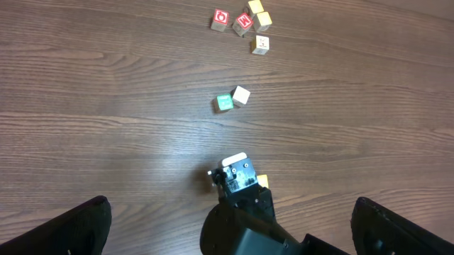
Operator: Need the left-right offset of the white block at column 240, row 94 wrt the fingertips.
Robot: Looks like 2.5cm right.
Operator: Need the left-right offset of the green block at column 224, row 102 wrt the fingertips.
Robot: Looks like 0.7cm left.
Operator: How far in front of the end effector tip, along its axis, is the green block at column 224, row 102?
Robot: 36.7cm or so.
